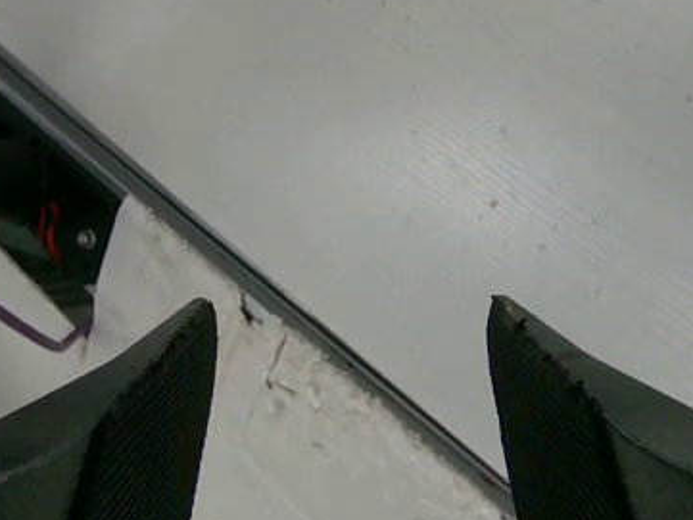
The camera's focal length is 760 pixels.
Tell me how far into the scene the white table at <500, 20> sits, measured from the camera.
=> About 35.7 cm.
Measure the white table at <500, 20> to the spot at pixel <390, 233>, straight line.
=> About 12.4 cm.
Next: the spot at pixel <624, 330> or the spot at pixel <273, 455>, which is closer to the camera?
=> The spot at pixel <624, 330>.
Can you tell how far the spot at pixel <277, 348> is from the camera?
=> About 45.3 cm.
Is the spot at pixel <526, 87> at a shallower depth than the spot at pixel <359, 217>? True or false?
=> True.
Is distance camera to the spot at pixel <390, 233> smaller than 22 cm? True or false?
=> False.
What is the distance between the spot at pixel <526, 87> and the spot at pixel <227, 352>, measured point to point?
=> About 24.5 cm.
